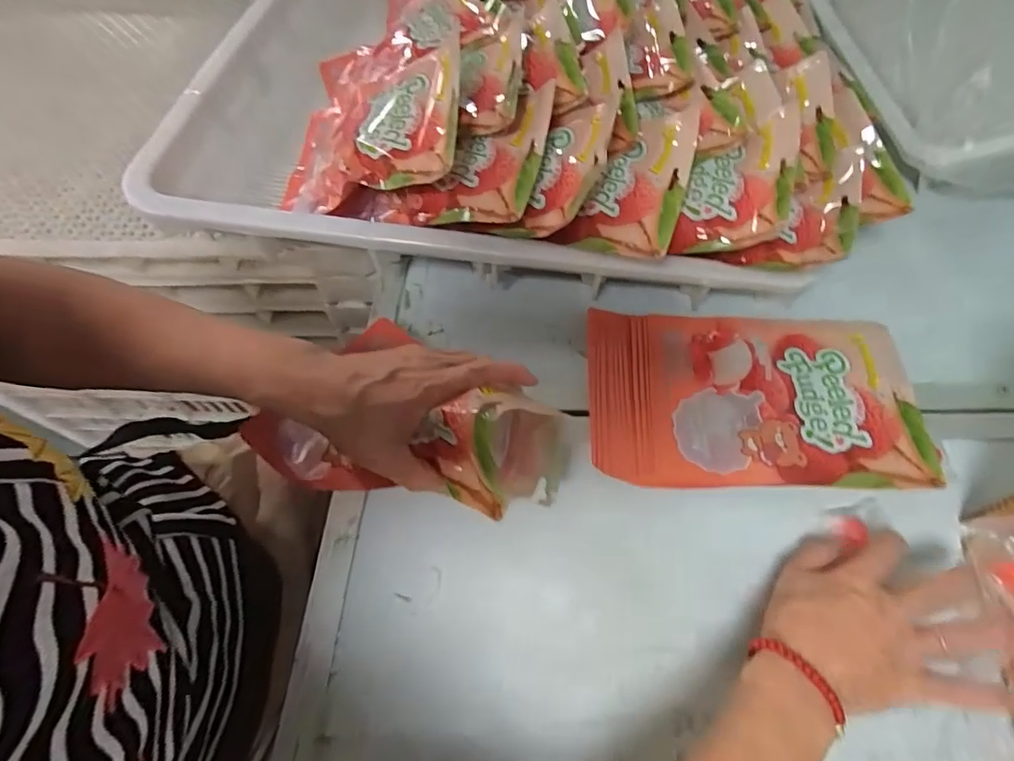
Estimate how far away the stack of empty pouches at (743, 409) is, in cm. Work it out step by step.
Edge pixels: (589, 396), (921, 414)
Real span: about 28.8 cm
Span in pixels = sqrt((921 - 589)^2 + (414 - 396)^2) = 332 px
Focal length: about 520 px
Distance = focal length * real span / span in pixels = 520 * 28.8 / 332 = 45.1 cm
